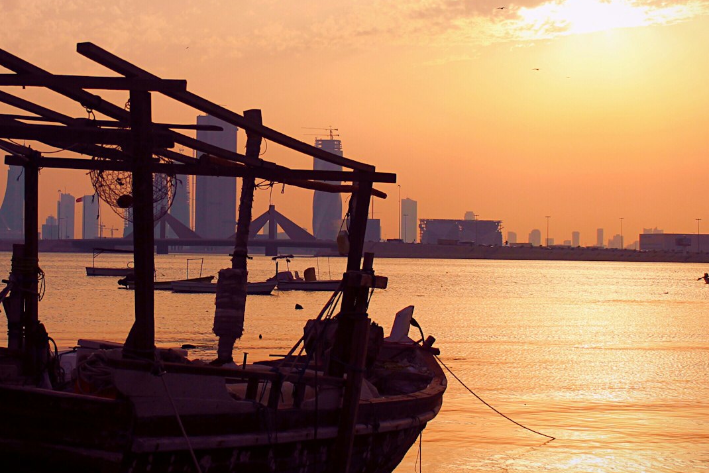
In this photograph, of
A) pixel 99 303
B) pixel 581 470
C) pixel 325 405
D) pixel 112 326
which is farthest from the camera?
pixel 99 303

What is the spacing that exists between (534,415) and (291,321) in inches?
1335

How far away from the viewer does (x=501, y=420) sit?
22652 millimetres

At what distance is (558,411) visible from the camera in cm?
2474

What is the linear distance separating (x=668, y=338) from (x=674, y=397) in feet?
76.3

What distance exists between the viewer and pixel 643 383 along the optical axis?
31587 millimetres

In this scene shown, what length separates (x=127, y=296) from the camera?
2961 inches

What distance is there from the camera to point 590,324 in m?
60.1

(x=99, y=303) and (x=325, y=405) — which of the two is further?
(x=99, y=303)

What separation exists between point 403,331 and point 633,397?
1209 cm

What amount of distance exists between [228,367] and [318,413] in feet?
4.78

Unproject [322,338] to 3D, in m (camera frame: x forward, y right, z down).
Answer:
(12.92, -0.42, 1.28)

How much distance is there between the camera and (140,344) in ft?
29.8

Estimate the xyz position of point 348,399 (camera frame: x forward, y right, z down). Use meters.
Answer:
(11.31, -0.08, 1.77)

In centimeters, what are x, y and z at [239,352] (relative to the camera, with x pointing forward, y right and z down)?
(3486, -396, 398)

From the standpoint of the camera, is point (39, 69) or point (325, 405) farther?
point (325, 405)

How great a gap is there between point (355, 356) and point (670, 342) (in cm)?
3992

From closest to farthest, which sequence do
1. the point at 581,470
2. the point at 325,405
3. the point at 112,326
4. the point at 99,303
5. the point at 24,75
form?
the point at 24,75, the point at 325,405, the point at 581,470, the point at 112,326, the point at 99,303

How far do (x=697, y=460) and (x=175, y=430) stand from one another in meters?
12.5

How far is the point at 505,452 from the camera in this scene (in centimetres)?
1900

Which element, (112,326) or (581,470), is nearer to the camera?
(581,470)

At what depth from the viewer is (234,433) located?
9741 millimetres

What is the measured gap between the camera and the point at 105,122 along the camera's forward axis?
10729mm
